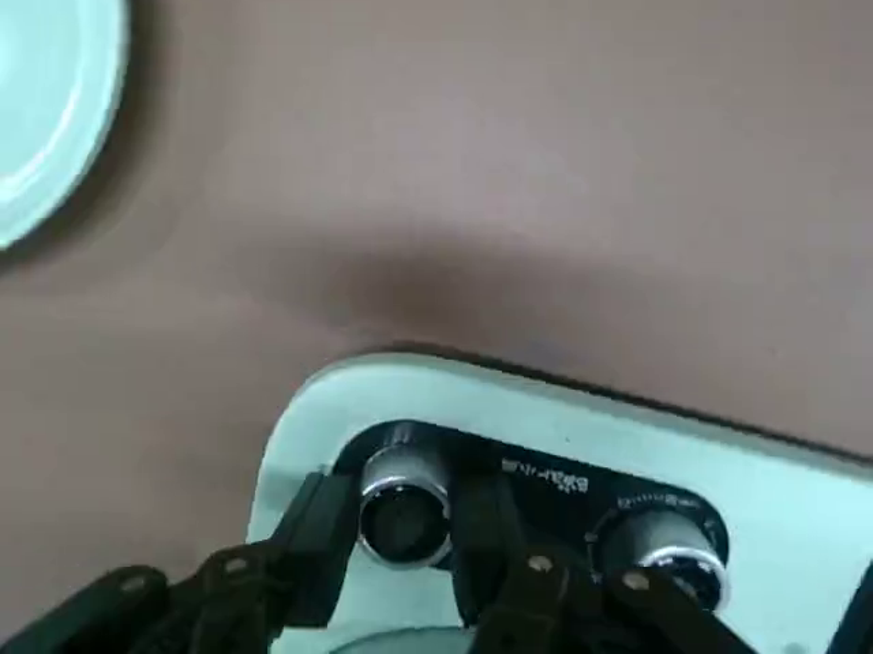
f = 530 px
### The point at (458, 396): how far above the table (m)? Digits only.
0.056

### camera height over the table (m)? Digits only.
0.217

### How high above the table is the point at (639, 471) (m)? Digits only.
0.057

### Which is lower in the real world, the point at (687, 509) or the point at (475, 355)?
point at (475, 355)

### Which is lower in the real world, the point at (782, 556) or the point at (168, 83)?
point at (168, 83)

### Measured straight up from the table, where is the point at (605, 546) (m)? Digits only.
0.062

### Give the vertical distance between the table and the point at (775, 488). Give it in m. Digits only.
0.058

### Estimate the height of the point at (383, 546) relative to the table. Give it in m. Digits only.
0.075

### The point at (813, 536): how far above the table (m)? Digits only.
0.058

